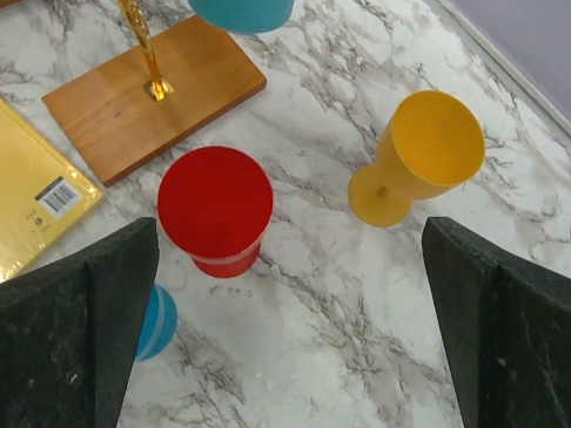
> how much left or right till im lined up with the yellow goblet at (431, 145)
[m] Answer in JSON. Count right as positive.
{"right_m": 0.120}
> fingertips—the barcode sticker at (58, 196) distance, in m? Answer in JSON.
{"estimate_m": 0.396}
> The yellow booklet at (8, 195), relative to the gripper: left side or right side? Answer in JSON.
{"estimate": "left"}
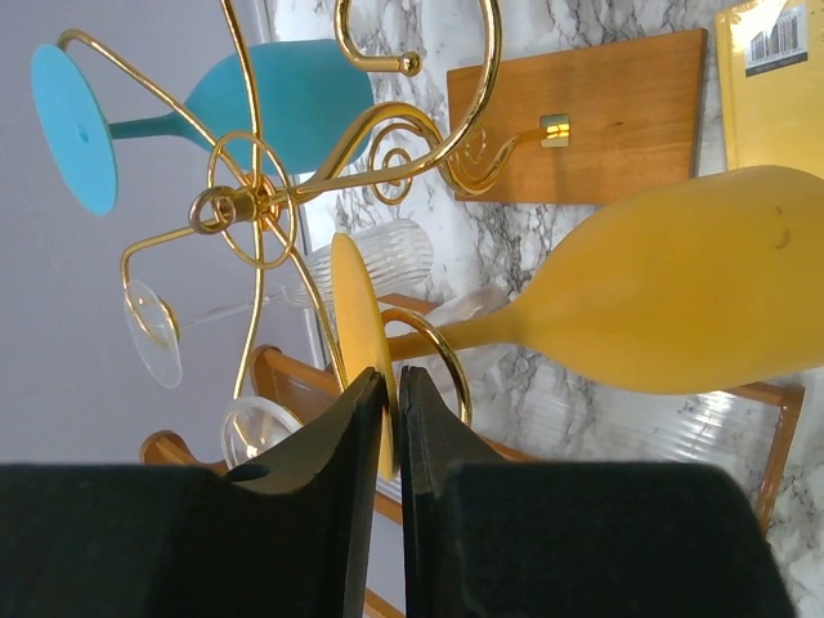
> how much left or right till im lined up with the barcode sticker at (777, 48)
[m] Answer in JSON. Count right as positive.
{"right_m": 0.239}
